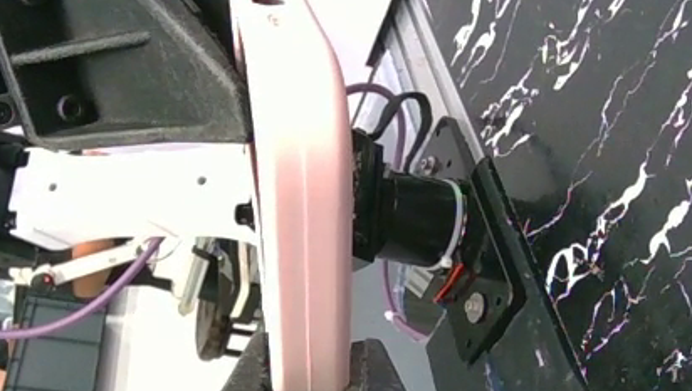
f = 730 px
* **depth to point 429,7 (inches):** 26.3
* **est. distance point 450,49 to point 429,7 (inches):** 3.4
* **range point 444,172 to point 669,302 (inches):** 10.3
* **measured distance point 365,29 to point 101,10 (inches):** 23.8
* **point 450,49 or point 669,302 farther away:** point 450,49
